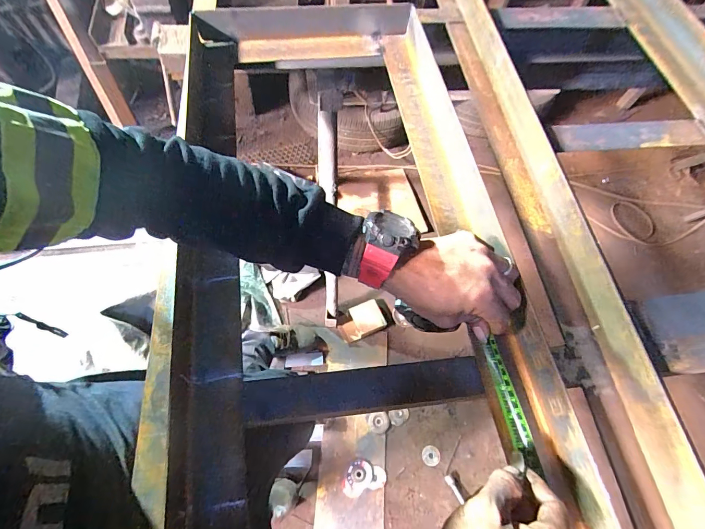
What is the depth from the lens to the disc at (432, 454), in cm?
119.4
